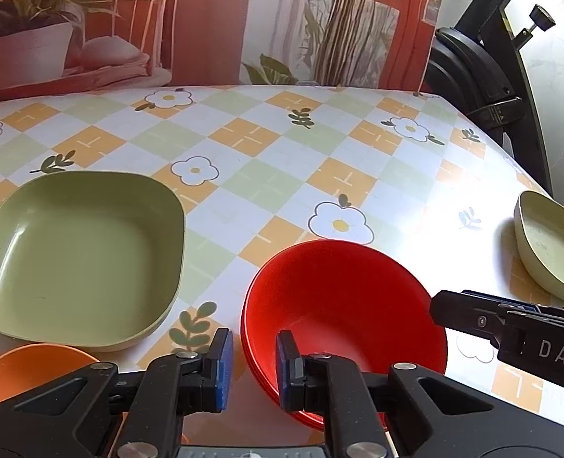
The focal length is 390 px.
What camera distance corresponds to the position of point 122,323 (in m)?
0.216

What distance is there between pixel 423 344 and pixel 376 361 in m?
0.026

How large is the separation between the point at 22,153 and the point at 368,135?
365 millimetres

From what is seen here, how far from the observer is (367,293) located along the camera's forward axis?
0.201 m

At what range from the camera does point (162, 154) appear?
33.8 cm

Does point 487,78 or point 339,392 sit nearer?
point 339,392

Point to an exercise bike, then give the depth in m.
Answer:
(493, 66), 0.635 m

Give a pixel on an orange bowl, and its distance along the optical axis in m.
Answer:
[20,378], 0.165 m

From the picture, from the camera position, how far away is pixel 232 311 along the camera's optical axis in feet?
0.802

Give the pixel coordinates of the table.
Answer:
(259,155)

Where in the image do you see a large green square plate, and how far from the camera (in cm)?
(82, 258), 23.9 cm

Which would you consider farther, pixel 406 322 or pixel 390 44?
pixel 390 44

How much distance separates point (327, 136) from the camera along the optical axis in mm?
409

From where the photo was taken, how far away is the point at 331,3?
531mm

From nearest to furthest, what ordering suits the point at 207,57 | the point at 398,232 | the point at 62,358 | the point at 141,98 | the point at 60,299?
1. the point at 62,358
2. the point at 60,299
3. the point at 398,232
4. the point at 141,98
5. the point at 207,57

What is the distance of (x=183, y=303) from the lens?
9.49 inches

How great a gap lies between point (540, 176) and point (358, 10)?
0.463m

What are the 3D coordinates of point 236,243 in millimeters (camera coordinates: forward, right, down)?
(283, -33, 11)

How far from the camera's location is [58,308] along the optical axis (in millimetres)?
211

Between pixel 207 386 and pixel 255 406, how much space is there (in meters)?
0.125

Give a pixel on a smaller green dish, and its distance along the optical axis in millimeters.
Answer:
(561, 253), 354 millimeters

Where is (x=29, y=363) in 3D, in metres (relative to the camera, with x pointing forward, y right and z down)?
(0.167, -0.133, 0.071)
